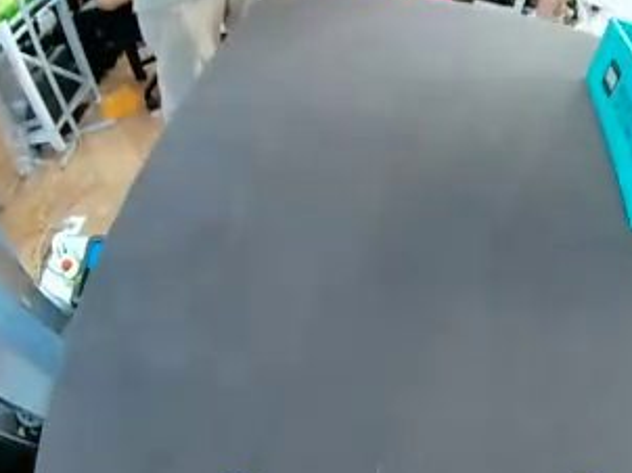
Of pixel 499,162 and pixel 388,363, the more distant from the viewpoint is pixel 499,162.
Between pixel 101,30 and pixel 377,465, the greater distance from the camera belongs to pixel 101,30.
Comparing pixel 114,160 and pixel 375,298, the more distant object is pixel 114,160.
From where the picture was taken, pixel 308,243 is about 0.467 m away.
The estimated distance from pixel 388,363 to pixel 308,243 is 0.154 m.
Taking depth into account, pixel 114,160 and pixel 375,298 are 1.699 m apart.
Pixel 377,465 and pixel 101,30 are 2.528 m apart.
